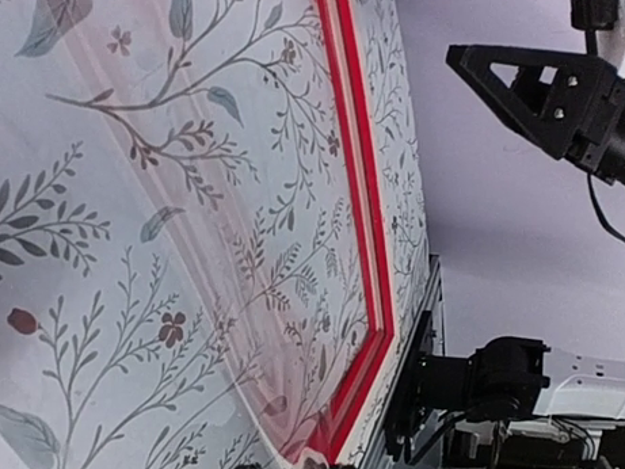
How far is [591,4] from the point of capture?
0.238m

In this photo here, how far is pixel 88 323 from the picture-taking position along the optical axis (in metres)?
0.125

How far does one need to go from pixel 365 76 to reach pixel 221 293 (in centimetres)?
25.0

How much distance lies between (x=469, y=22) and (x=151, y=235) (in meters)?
0.504

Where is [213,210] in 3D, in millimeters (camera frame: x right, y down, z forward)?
(-40, -10, 183)

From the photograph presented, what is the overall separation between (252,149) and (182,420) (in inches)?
4.82

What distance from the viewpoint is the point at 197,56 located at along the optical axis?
0.171m

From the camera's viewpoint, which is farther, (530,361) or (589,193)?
(589,193)

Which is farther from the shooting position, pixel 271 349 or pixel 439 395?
pixel 439 395

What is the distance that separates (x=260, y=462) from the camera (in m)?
0.215

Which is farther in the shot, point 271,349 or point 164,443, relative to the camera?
point 271,349

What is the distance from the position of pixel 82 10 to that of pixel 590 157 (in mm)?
269

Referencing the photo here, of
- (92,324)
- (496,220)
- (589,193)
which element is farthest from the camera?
(496,220)

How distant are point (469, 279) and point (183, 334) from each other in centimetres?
57.4

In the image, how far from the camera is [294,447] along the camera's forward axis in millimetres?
247

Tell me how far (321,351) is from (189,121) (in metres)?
0.171

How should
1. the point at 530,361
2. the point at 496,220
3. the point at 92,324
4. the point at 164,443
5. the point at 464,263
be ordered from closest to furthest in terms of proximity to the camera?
the point at 92,324 < the point at 164,443 < the point at 530,361 < the point at 496,220 < the point at 464,263

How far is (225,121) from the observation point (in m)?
0.189

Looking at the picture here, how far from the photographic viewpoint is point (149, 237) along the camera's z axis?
0.151m

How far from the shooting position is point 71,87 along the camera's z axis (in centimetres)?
11.8

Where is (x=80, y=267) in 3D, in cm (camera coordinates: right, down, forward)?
(-6.8, 0.9, 12.3)

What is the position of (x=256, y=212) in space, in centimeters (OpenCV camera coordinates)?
(-2.6, -1.0, 21.3)

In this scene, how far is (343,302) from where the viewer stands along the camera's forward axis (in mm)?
316
